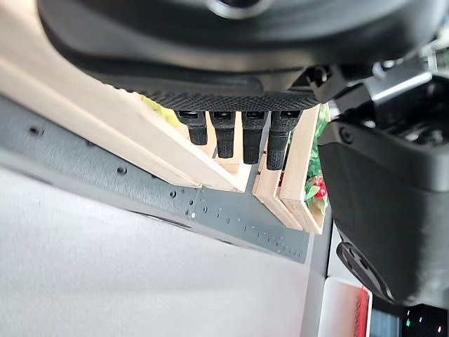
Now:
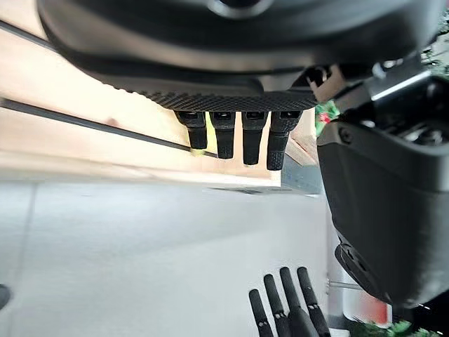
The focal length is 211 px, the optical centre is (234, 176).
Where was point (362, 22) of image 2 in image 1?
on the gripper
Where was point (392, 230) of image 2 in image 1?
on the gripper
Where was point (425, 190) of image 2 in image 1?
on the gripper
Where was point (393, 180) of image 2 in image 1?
on the gripper
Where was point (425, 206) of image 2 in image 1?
on the gripper
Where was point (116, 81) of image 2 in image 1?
on the gripper
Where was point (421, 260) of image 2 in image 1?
on the gripper
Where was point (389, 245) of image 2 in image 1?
on the gripper
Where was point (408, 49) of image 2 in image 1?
on the gripper
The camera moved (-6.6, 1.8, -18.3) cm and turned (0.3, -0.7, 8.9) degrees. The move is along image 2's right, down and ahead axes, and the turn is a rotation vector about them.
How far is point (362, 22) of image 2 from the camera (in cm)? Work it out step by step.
Match in image 1: it moves with the camera, so can't triangulate
Estimated depth ≈ 3.9 cm
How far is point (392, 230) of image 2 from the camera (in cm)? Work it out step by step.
Match in image 1: it moves with the camera, so can't triangulate
Estimated depth ≈ 6.2 cm
